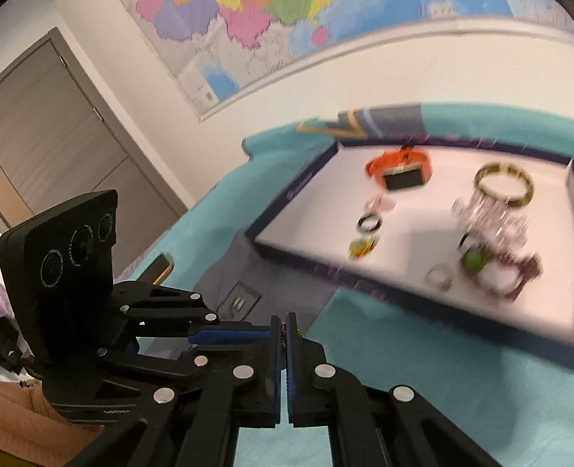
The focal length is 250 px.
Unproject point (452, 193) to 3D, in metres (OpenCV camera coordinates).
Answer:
(0.150, -0.040, 0.192)

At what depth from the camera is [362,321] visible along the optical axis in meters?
0.157

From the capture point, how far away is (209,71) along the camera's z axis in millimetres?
494

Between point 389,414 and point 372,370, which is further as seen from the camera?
point 372,370

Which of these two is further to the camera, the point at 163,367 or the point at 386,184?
the point at 386,184

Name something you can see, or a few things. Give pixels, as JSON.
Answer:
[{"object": "grey door", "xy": [61, 141]}, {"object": "chain", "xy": [284, 331]}, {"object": "map", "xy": [279, 26]}]

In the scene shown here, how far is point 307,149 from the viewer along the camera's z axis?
1.492 ft

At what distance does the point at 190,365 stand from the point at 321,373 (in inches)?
2.46

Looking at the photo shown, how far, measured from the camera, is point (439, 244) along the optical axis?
0.543 feet

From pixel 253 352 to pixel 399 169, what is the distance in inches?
8.07

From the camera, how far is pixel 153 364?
0.090 m

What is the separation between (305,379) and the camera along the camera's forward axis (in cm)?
7.3

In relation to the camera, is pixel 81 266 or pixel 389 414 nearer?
pixel 389 414

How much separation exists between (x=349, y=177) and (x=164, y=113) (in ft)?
2.780

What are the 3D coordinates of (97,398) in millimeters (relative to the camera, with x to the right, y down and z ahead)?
(-81, 67, 67)

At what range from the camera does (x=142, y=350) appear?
0.800 ft

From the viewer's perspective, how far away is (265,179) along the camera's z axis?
0.425 meters

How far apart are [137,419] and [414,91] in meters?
0.392
